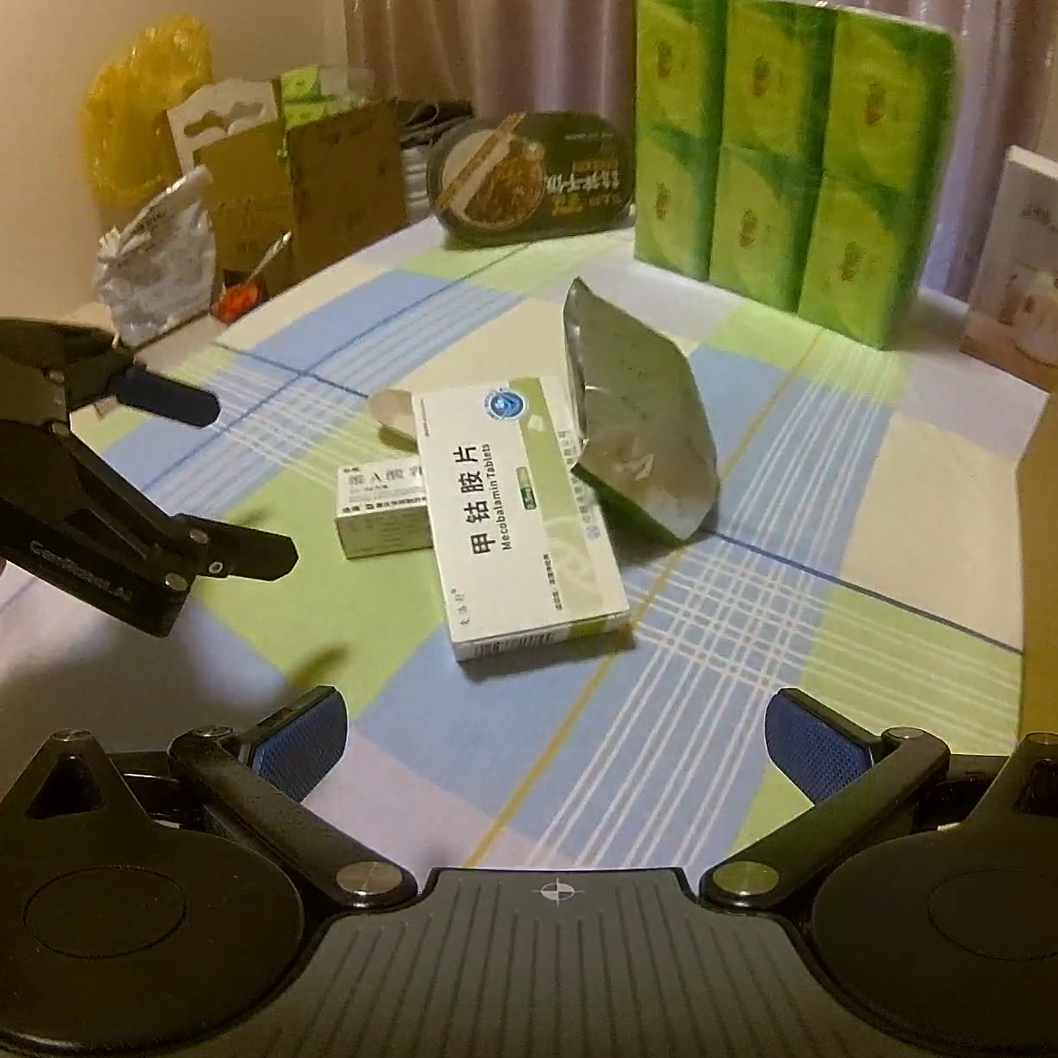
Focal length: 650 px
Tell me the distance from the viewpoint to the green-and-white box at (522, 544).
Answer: Around 10 inches.
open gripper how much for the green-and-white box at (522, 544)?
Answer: Around 3 inches.
